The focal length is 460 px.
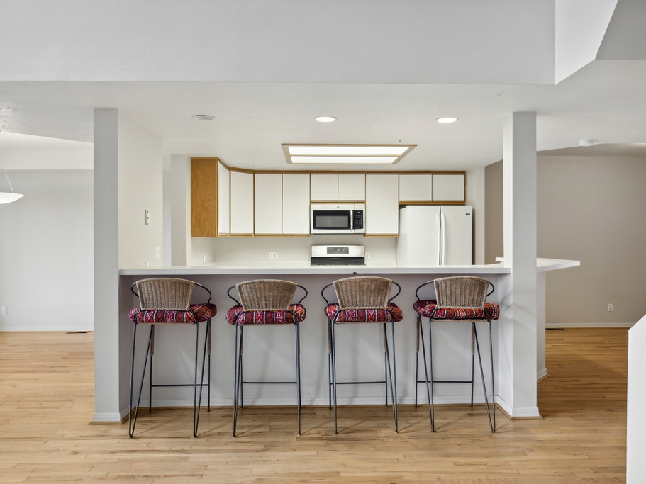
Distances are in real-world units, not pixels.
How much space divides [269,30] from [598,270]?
5.31m

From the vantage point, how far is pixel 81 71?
2.49m

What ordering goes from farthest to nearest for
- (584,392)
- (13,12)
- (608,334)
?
(608,334) > (584,392) > (13,12)

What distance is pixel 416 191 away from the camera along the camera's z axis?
19.1ft

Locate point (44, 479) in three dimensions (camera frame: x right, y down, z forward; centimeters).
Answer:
(-142, 121, 231)

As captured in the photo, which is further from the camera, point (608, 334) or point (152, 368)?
point (608, 334)

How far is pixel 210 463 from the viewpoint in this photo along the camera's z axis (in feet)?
8.10

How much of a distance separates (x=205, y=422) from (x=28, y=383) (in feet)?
6.26

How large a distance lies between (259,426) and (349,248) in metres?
3.43

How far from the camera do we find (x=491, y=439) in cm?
278

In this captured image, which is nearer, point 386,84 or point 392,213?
point 386,84

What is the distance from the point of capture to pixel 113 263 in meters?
3.03

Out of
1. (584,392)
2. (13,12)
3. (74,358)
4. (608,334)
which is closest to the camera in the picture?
(13,12)

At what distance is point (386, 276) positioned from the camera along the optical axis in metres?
3.30

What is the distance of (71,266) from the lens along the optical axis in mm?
5983

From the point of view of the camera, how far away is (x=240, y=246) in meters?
6.15

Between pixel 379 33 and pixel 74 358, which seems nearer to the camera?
pixel 379 33

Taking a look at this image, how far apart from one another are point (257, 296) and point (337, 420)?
1.03 meters

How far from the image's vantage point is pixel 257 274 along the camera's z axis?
10.4 feet

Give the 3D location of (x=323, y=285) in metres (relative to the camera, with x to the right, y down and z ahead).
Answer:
(0.00, 0.31, 3.32)

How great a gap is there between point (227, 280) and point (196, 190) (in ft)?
6.48

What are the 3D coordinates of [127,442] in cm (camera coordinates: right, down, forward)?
(-118, 121, 274)

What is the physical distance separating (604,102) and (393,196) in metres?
3.04
